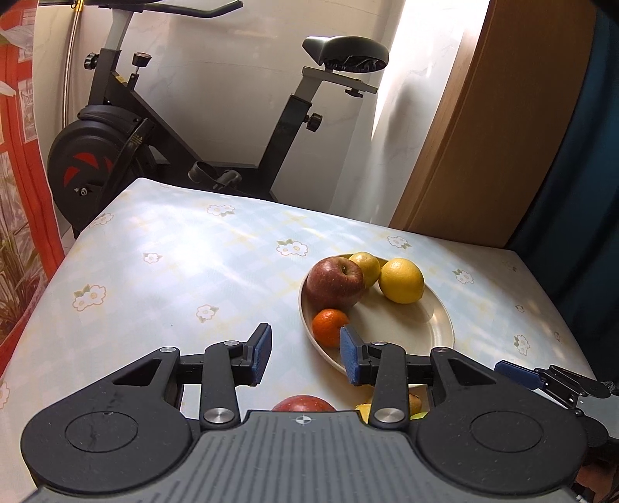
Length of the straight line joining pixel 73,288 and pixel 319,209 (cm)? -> 104.0 cm
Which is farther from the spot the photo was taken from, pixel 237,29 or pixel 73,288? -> pixel 237,29
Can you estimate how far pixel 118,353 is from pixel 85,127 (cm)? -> 77.0 cm
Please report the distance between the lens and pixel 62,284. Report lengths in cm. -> 26.1 cm
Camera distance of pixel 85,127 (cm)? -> 60.3 cm
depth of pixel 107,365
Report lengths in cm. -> 21.6 cm
